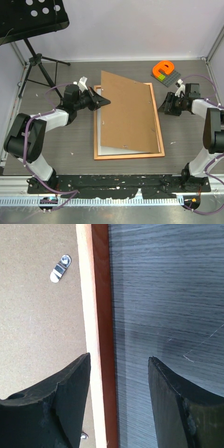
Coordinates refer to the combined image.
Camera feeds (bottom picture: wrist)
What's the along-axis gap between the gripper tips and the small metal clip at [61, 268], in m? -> 0.076 m
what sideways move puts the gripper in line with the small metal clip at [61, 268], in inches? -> Left 2.0 in
